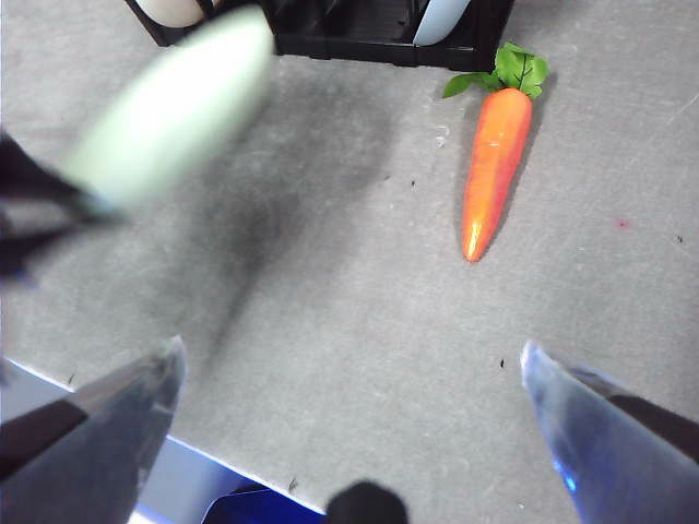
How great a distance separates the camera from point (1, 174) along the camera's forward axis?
0.26 m

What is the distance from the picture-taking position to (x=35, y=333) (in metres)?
0.44

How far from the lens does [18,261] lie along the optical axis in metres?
0.27

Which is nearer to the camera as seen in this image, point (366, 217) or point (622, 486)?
point (622, 486)

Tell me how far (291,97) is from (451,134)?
169mm

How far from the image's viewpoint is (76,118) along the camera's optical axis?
56.4cm

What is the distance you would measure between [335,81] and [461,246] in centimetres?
22.1

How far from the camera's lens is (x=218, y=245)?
1.416ft

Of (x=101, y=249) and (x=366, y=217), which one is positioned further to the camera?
(x=101, y=249)

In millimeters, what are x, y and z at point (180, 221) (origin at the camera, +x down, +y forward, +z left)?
(-36, 455, 164)

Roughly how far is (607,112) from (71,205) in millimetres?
390

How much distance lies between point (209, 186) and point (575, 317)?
33.3 cm

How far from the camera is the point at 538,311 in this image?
339 millimetres

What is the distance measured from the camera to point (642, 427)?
3.50 inches

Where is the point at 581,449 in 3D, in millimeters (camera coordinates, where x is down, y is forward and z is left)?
(41, 106, -48)

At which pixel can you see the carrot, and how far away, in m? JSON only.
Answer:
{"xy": [494, 164], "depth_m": 0.365}

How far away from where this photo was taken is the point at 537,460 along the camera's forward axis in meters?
0.30

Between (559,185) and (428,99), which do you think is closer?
(559,185)
